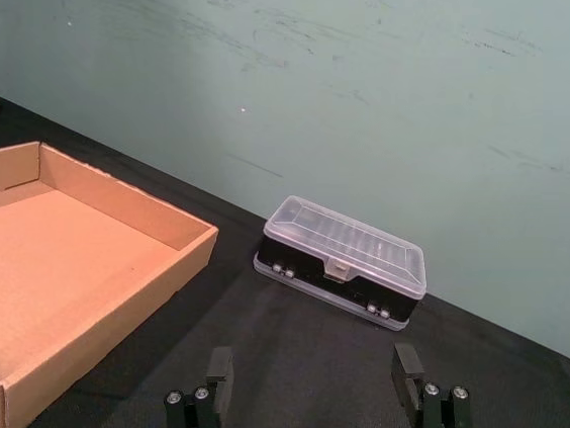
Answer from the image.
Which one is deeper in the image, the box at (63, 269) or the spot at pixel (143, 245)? The spot at pixel (143, 245).
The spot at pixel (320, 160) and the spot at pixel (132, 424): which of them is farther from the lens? The spot at pixel (320, 160).
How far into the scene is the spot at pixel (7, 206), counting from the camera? 34 cm.
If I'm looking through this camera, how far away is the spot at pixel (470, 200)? 64 cm.
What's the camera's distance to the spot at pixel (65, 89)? 83 cm.
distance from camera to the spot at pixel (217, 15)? 68 cm.
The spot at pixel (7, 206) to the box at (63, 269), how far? 10 cm.
